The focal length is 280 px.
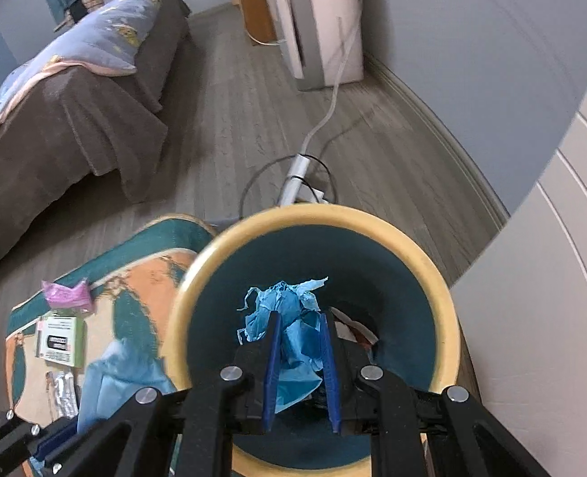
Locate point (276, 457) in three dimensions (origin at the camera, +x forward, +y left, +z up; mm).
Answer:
(181, 16, -185)

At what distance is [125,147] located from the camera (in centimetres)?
63.1

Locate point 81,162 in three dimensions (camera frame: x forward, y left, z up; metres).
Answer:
(0.596, 0.601, 0.225)

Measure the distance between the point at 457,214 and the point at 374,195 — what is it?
194 millimetres

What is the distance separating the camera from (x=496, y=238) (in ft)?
0.900

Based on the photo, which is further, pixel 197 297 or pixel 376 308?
pixel 376 308

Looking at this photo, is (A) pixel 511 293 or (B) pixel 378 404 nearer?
(B) pixel 378 404

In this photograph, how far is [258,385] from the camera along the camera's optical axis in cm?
7.2

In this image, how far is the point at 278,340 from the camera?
10.3 cm

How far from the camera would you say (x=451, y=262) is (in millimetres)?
482

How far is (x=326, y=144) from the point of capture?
2.283 feet

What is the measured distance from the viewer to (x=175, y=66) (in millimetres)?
1299

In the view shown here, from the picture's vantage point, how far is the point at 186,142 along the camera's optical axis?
2.732 feet

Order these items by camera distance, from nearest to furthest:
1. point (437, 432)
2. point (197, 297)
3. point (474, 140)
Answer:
1. point (437, 432)
2. point (197, 297)
3. point (474, 140)

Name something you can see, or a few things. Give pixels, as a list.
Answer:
- mask [120,379]
- crumpled blue paper [286,315]
- bed [57,109]

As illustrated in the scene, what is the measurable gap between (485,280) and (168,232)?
43.1cm

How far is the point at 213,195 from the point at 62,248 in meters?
0.638

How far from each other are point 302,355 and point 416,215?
0.515 meters
